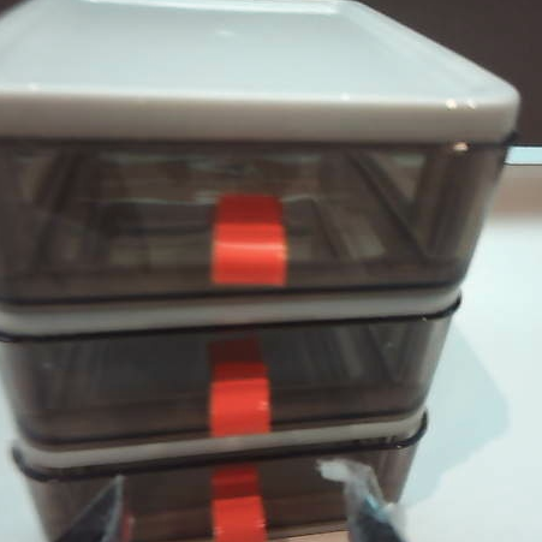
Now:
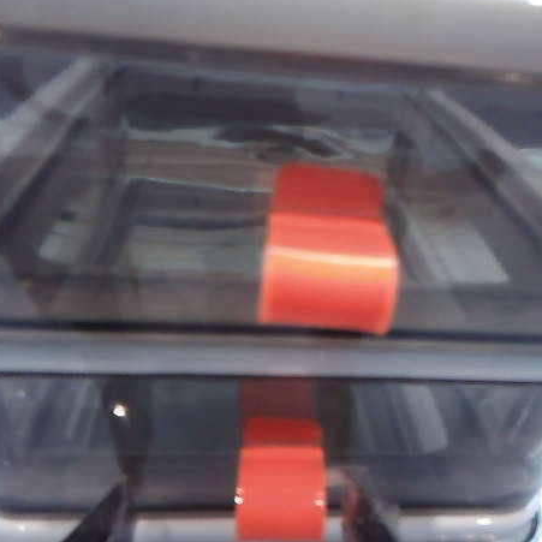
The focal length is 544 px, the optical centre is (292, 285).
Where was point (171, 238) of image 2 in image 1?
[159, 242]
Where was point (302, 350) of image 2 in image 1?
[243, 304]
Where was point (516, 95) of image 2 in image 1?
[345, 149]
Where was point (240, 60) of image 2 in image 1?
[192, 142]
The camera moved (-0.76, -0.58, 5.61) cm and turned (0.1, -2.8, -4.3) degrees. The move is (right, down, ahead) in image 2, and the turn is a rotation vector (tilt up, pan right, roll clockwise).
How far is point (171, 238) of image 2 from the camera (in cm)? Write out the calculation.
Match in image 1: (159, 242)
Lens distortion: small
With the camera's turn undone = (159, 242) rotated by (-0.1, 2.8, 4.3) degrees = (190, 235)
Parallax in x = 190 − 171 = 19 px
Pixels from centre = 190 − 292 = -102 px
Depth = (focal length × move right − pixels from centre × move ahead) / parallax = (544 × (-0.76) − (-102) × 5.61) / 19 = (-413.44 − (-572.22)) / 19 = 158.78 / 19 = 8.4 cm
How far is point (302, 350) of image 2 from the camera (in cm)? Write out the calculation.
Match in image 1: (243, 304)
Lens distortion: small
With the camera's turn undone = (243, 304) rotated by (-0.1, 2.8, 4.3) degrees = (268, 302)
Parallax in y = 302 − 350 = -48 px
Pixels from centre = 302 − 285 = 17 px
Depth = (focal length × move down − pixels from centre × move ahead) / parallax = (544 × (-0.58) − 17 × 5.61) / (-48) = (-315.52 − 95.37) / (-48) = -410.89 / (-48) = 8.6 cm
